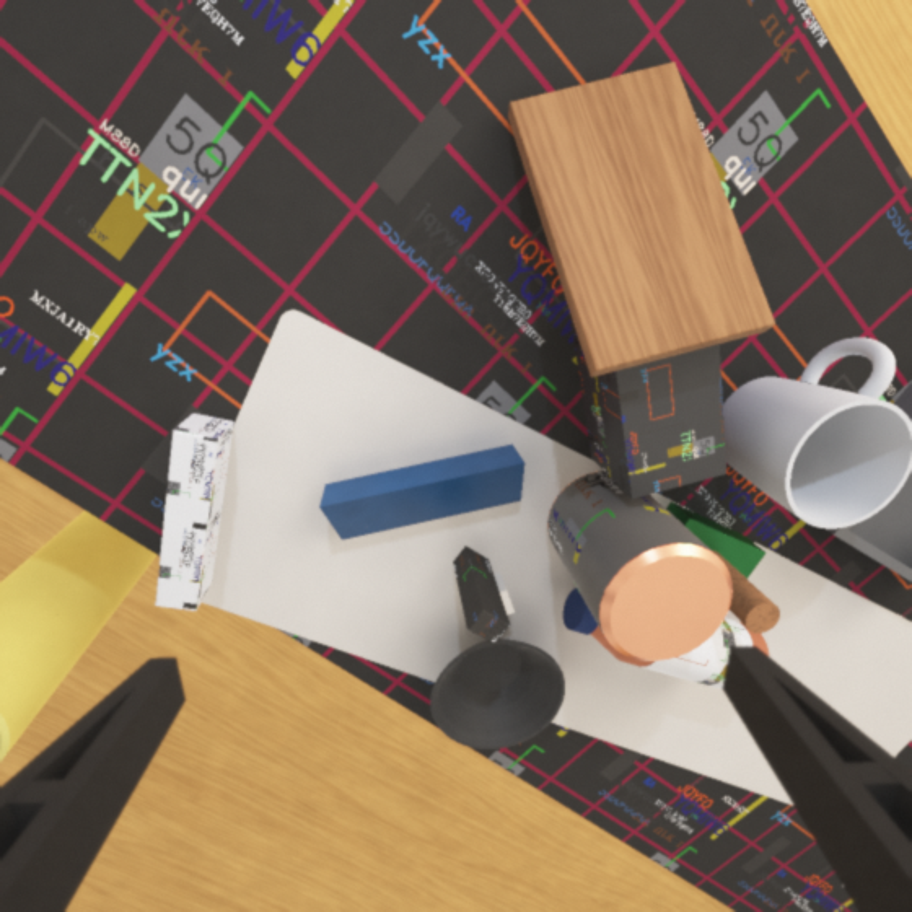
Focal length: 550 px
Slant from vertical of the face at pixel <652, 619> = 90°
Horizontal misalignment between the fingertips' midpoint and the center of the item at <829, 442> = 0.25 meters
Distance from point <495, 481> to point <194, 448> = 0.18 meters
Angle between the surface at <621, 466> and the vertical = 1°
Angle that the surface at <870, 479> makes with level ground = 88°
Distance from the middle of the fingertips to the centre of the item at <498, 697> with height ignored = 0.24 meters
